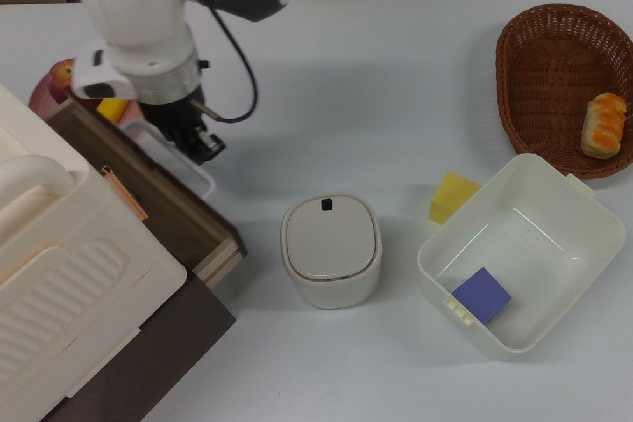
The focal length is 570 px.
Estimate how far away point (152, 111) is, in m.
0.64
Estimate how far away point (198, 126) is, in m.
0.68
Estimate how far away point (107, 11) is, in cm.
49.9
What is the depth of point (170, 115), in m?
0.64
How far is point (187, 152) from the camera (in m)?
0.74
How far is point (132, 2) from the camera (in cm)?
49.6
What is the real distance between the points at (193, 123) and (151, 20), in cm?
17.3
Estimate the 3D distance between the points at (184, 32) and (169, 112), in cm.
10.3
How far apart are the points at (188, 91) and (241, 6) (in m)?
0.12
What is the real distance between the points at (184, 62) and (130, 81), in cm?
5.8
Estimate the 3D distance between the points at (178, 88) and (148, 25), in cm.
9.5
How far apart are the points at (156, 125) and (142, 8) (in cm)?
18.4
